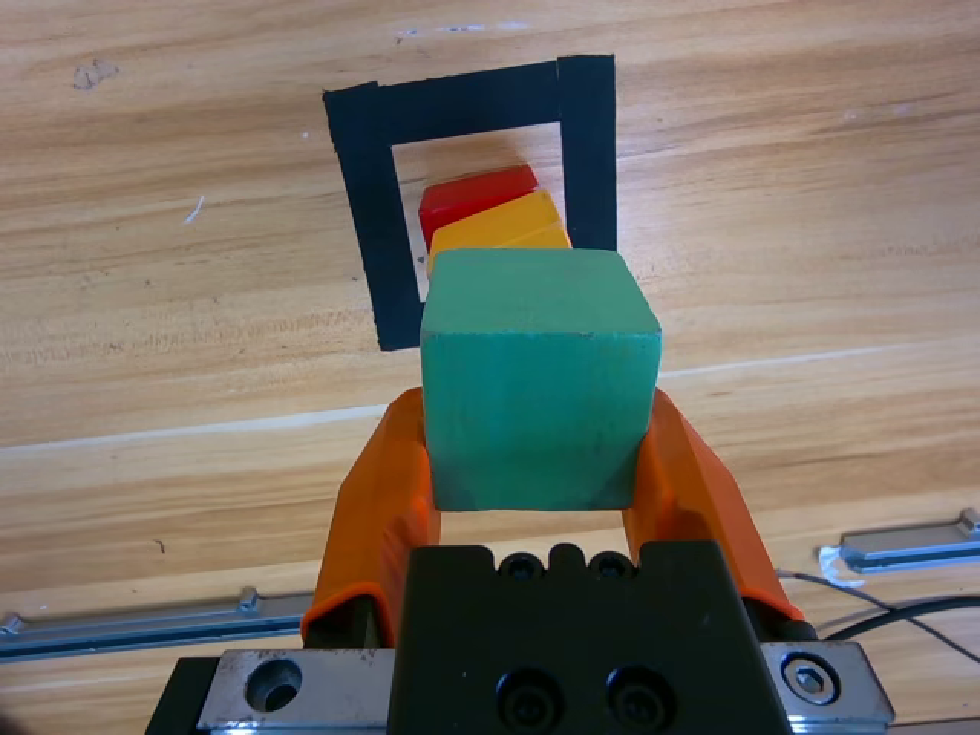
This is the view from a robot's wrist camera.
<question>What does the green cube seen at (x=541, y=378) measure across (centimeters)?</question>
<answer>3.9 cm</answer>
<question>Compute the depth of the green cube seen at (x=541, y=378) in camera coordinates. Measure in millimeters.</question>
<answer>101 mm</answer>
